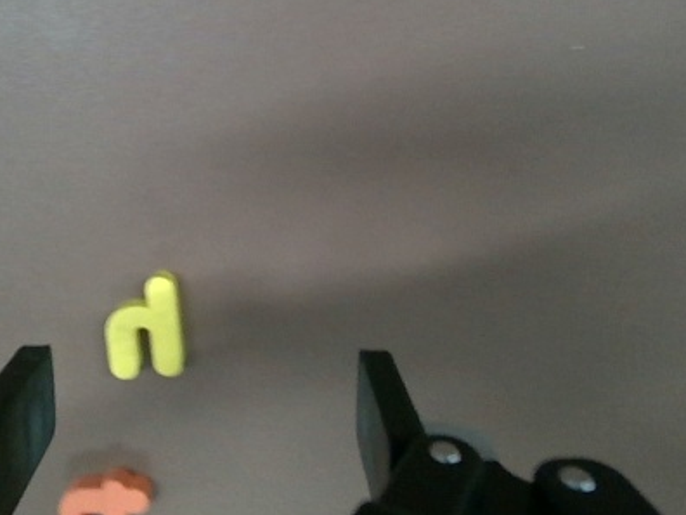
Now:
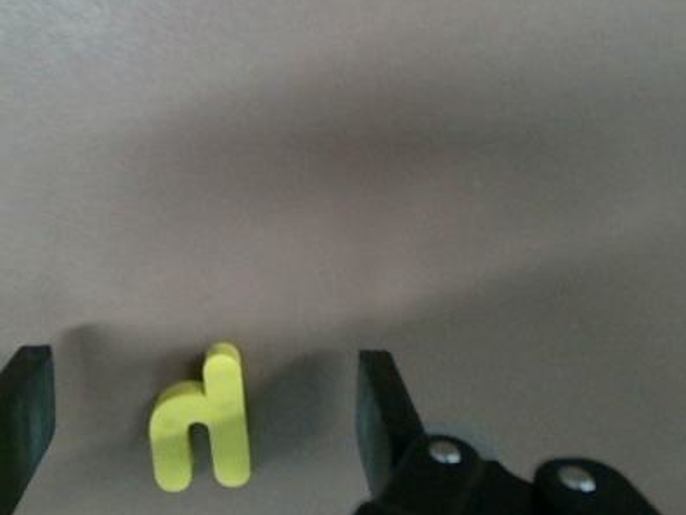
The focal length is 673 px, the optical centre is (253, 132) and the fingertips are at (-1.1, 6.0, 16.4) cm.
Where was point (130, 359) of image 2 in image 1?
[93, 280]
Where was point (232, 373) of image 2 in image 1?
[169, 292]
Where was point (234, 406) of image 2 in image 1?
[170, 316]
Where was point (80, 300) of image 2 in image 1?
[56, 236]
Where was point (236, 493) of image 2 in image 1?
[172, 380]
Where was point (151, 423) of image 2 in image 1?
[106, 327]
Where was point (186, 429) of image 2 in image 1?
[134, 332]
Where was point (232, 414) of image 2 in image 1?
[169, 322]
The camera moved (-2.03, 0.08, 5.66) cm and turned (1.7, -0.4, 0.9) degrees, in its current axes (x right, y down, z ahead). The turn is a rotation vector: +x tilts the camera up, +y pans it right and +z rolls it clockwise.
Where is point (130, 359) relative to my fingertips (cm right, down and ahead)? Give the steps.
Same point in image 1: (93, 280)
Lens distortion: small
With the camera's turn undone = (93, 280) rotated by (-1.7, 0.4, -0.9) degrees = (99, 303)
Shift in y = 303 − 359 = -56 px
Pixels from centre = 303 − 132 = 171 px
Depth = (focal length × move down − pixels from centre × move ahead) ÷ shift = (673 × 0.08 − 171 × 5.66) ÷ (-56) = (53.84 − 967.86) ÷ (-56) = -914.02 ÷ (-56) = 16.3 cm
Right of the camera = (x − centre x) × depth ÷ focal length = (130 − 253) × 16.3 ÷ 673 = -3.0 cm
Down from the camera = (y − centre y) × depth ÷ focal length = (359 − 132) × 16.3 ÷ 673 = 5.5 cm
Offset = (right, down, depth) − fingertips = (-3.0, 5.5, 16.3) − (-1.1, 6.0, 16.4) = (-1.9, -0.5, -0.1) cm
Would closing now pinch that exact spot? yes
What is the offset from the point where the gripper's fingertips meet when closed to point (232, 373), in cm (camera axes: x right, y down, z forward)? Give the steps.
Same point in image 1: (169, 292)
Lens distortion: small
With the camera's turn undone = (169, 292) rotated by (-1.7, 0.4, -0.9) degrees = (176, 314)
Shift in y = 314 − 373 = -59 px
Pixels from centre = 314 − 132 = 182 px
Depth = (focal length × move down − pixels from centre × move ahead) ÷ shift = (673 × 0.08 − 182 × 5.66) ÷ (-59) = (53.84 − 1030.12) ÷ (-59) = -976.28 ÷ (-59) = 16.5 cm
Right of the camera = (x − centre x) × depth ÷ focal length = (232 − 253) × 16.5 ÷ 673 = -0.5 cm
Down from the camera = (y − centre y) × depth ÷ focal length = (373 − 132) × 16.5 ÷ 673 = 5.9 cm
Offset = (right, down, depth) − fingertips = (-0.5, 5.9, 16.5) − (-1.1, 6.0, 16.4) = (0.6, -0.1, 0.1) cm
Would closing now pinch that exact spot? yes
